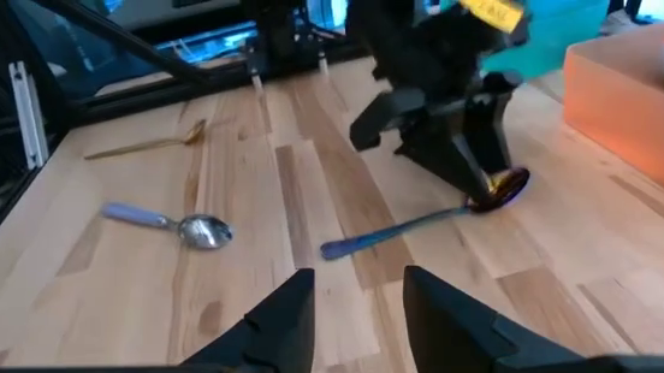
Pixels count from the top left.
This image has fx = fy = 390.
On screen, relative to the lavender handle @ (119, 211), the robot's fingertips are lower.
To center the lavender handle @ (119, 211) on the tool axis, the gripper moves 0.219 m left and 0.077 m down.
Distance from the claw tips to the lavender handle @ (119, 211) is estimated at 0.362 m.
